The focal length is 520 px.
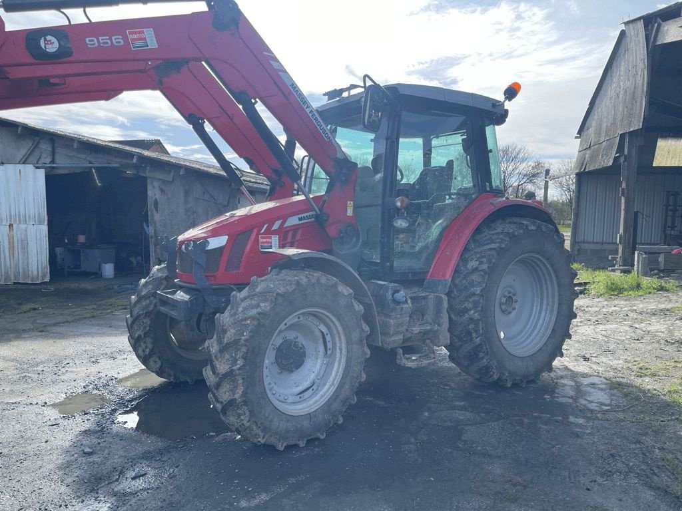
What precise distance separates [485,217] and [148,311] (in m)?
3.18

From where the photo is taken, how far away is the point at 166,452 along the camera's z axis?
367 centimetres

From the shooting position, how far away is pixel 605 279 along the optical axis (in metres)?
10.6

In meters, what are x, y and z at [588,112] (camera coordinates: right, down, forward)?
(7.45, -4.32, 15.62)

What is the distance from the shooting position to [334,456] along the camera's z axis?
354 cm

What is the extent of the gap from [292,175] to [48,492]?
2.75 meters

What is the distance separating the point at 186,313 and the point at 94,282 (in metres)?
11.0

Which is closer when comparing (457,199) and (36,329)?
(457,199)

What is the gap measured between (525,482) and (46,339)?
667 cm

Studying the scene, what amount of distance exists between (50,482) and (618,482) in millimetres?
3536

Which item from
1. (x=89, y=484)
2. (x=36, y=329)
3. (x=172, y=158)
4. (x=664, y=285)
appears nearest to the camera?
(x=89, y=484)

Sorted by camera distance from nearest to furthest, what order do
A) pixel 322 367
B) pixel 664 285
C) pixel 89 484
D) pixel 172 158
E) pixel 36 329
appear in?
1. pixel 89 484
2. pixel 322 367
3. pixel 36 329
4. pixel 664 285
5. pixel 172 158

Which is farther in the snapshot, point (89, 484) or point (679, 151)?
point (679, 151)

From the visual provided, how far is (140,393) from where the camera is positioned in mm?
4883

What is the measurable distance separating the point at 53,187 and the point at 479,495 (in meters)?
18.4

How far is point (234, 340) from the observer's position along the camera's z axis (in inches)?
131

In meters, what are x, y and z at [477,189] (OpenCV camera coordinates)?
(1.36, -0.66, 5.15)

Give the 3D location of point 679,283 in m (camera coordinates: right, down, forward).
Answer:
(6.69, 0.56, 10.25)

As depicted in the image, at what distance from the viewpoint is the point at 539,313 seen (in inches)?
210

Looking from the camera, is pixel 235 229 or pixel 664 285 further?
pixel 664 285

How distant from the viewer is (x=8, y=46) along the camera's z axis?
10.6 ft

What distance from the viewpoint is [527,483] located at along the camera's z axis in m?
3.20

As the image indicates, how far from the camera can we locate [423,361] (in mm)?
4238
